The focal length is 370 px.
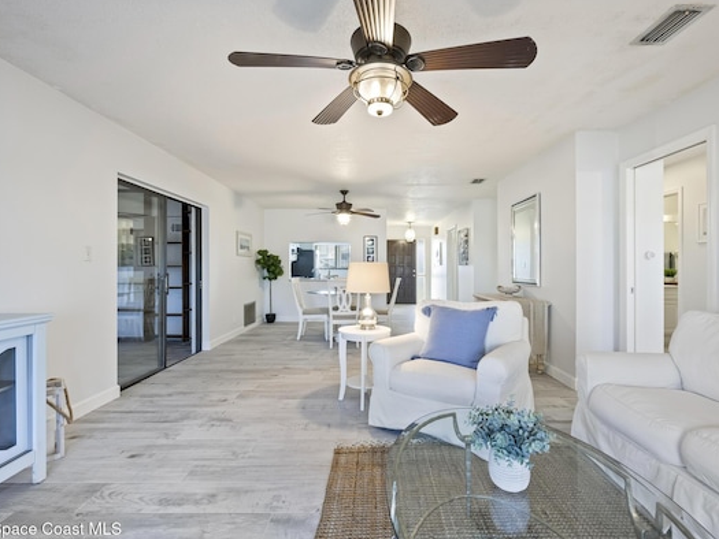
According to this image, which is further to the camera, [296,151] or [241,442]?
[296,151]

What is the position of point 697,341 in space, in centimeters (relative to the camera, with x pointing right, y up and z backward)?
(189, -40, -198)

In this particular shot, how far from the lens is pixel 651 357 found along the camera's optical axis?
2085mm

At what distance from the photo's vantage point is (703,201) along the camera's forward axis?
400 centimetres

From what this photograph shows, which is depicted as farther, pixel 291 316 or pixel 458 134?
pixel 291 316

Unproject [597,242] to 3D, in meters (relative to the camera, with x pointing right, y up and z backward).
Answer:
(2.17, 0.25, -3.25)

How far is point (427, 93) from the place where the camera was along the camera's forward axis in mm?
1778

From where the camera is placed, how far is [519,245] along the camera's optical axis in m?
4.46

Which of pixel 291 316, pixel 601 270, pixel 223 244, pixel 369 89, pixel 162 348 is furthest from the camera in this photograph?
pixel 291 316

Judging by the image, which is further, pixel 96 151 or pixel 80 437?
pixel 96 151

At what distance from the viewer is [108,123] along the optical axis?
3099 mm

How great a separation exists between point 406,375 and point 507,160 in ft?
9.82

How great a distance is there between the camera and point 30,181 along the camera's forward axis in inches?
95.6

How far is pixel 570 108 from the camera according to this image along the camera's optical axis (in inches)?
107

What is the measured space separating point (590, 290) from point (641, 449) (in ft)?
6.17

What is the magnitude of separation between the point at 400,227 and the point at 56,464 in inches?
371

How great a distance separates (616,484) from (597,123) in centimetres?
289

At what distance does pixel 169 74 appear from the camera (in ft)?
7.61

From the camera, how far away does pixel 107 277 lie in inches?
124

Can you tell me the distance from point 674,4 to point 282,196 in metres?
5.42

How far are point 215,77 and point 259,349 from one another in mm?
3539

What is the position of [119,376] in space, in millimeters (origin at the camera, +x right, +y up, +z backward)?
(-2266, -1017, -3612)

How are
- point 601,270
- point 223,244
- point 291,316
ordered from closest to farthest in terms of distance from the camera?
point 601,270, point 223,244, point 291,316
